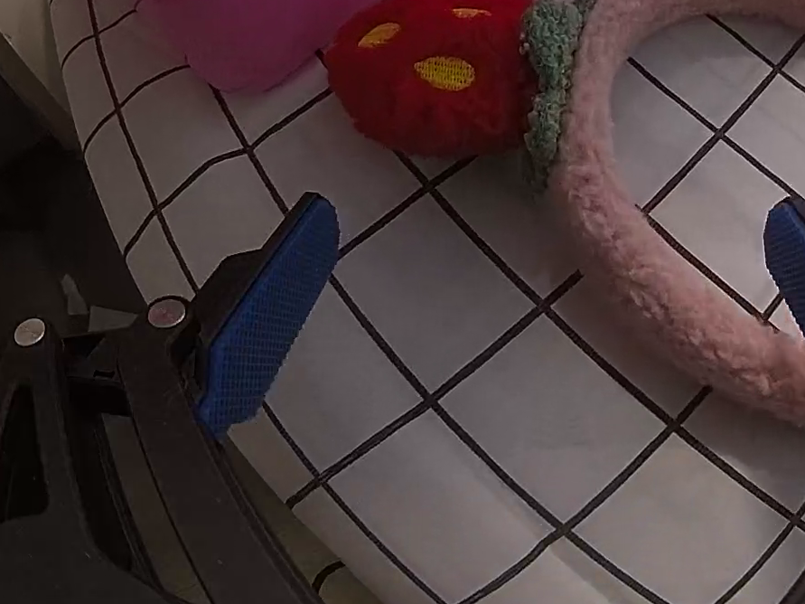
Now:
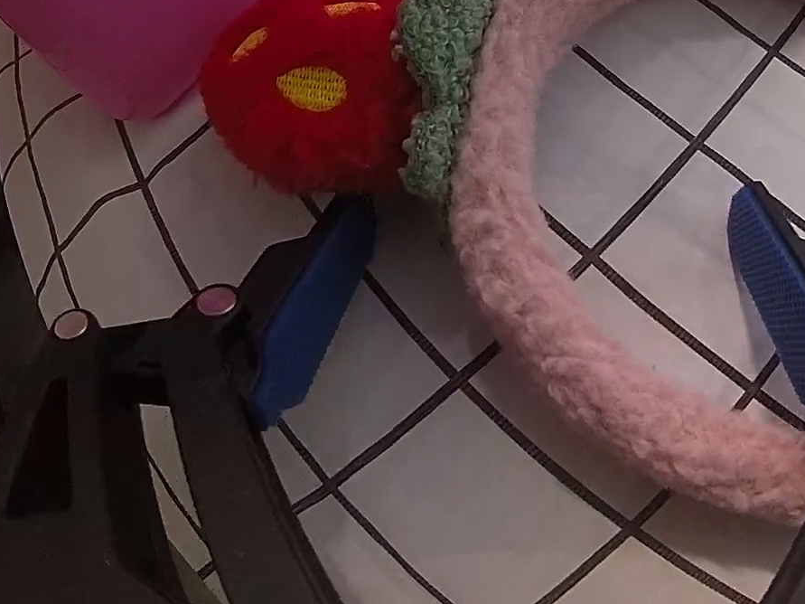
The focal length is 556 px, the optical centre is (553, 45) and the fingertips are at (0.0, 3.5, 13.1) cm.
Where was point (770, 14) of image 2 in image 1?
[776, 39]
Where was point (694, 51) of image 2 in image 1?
[717, 64]
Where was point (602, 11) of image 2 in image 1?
[651, 28]
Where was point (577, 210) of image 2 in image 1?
[630, 174]
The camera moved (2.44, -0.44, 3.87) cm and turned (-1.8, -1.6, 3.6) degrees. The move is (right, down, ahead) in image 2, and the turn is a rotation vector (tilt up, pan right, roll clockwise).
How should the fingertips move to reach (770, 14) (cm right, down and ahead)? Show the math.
In image 1: (776, 39)
Lens distortion: too large to triangulate
Depth ≈ 15.7 cm
Right of the camera ≈ 6.5 cm
Down from the camera ≈ -0.9 cm
From the fingertips = (right, down, depth) - fingertips = (6.5, -0.9, 15.7) - (0.0, 3.5, 13.1) = (6.5, -4.4, 2.6) cm
Would closing now pinch that exact spot? no
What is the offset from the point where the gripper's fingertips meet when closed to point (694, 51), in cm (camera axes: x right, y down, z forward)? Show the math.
In image 1: (717, 64)
Lens distortion: too large to triangulate
Depth ≈ 14.9 cm
Right of the camera = (x - centre x) * depth / focal length = (694 - 553) * 14.9 / 556 = 3.8 cm
Down from the camera = (y - centre y) * depth / focal length = (51 - 45) * 14.9 / 556 = 0.2 cm
From the fingertips = (right, down, depth) - fingertips = (3.8, 0.2, 14.9) - (0.0, 3.5, 13.1) = (3.8, -3.3, 1.8) cm
Would closing now pinch that exact spot? no
